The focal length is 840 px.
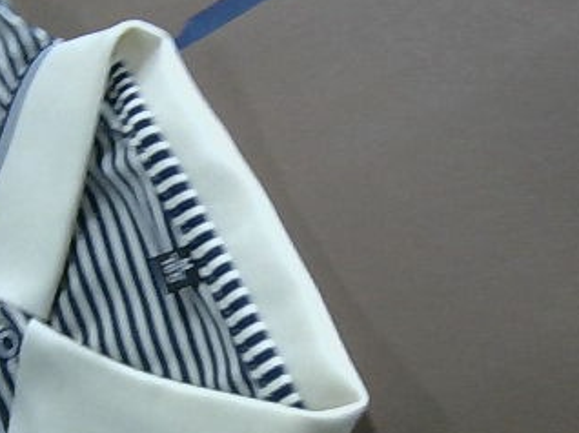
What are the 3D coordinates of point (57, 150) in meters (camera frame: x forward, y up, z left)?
(0.308, 0.024, 0.083)

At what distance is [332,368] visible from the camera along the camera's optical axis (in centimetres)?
25.8

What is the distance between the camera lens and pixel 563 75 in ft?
0.92

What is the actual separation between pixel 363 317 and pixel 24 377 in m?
0.12

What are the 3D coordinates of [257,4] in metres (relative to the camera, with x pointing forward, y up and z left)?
(0.317, 0.077, 0.012)

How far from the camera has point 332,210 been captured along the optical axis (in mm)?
287

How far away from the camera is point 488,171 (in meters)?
0.28

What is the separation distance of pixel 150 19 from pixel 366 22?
0.08 metres

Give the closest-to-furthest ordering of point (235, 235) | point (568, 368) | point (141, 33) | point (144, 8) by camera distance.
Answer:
point (568, 368) < point (235, 235) < point (141, 33) < point (144, 8)

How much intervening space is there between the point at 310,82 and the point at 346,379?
0.355 ft

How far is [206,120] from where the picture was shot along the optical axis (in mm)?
299

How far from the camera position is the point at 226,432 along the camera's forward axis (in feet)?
0.85

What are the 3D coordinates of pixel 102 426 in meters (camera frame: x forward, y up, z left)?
(0.276, -0.070, 0.062)

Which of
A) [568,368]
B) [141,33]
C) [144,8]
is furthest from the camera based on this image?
[144,8]

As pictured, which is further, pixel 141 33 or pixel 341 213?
pixel 141 33

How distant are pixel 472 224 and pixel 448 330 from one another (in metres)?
0.04

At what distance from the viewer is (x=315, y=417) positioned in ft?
0.81

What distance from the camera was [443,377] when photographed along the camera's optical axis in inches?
10.34

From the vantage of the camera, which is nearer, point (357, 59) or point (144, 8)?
point (357, 59)

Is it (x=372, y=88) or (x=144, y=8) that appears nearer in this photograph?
(x=372, y=88)

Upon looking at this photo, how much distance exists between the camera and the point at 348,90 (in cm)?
29.8

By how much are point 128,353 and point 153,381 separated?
0.061ft

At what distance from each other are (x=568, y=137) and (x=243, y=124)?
0.11 m
